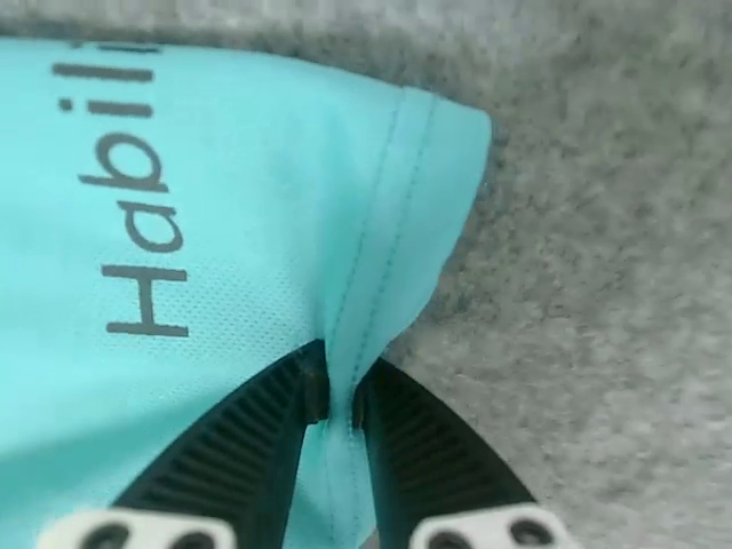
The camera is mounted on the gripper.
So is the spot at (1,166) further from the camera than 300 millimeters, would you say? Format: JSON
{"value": false}
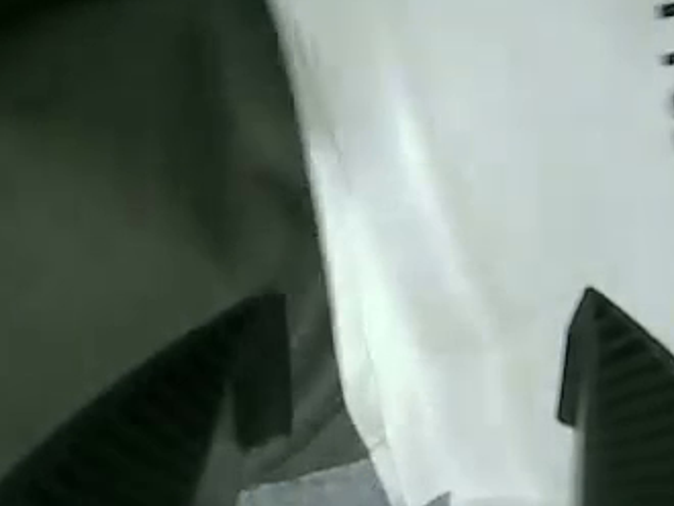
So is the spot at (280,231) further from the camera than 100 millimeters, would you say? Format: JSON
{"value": true}
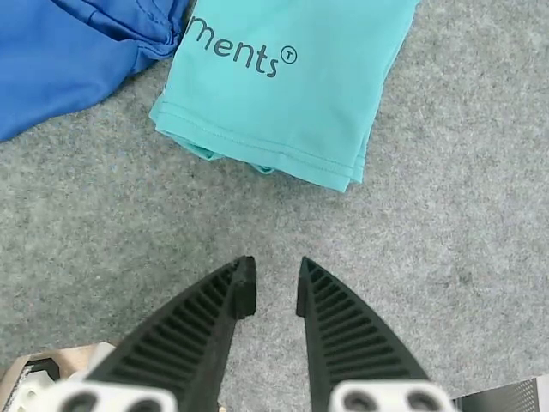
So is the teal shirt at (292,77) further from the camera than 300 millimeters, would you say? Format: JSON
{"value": false}
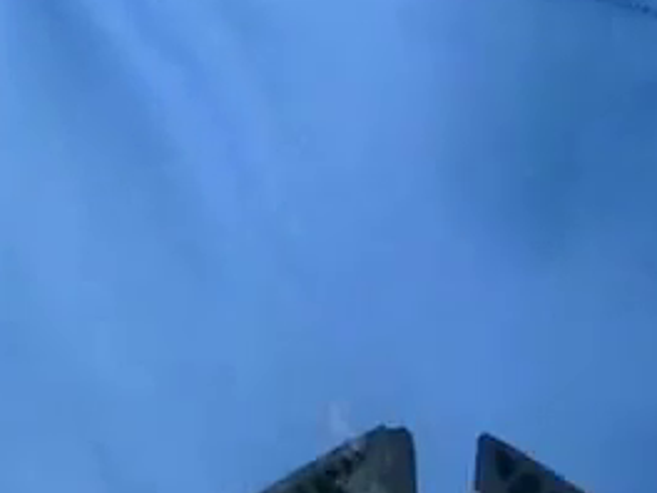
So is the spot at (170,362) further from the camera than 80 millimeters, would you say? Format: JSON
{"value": true}
